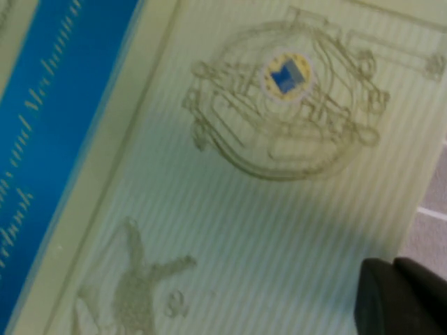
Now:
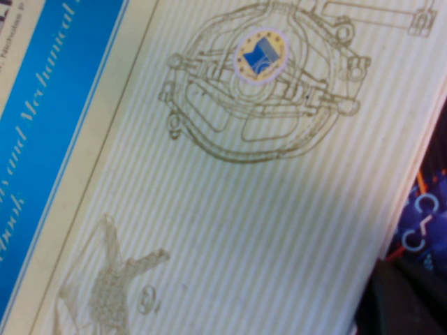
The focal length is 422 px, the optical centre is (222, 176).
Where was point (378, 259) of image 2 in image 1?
moved
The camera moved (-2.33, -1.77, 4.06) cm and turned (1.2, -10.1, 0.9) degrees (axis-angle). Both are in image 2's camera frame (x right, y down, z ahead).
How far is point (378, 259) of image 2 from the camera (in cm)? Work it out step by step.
Same point in image 1: it moved, so can't triangulate
Depth ~ 11.1 cm
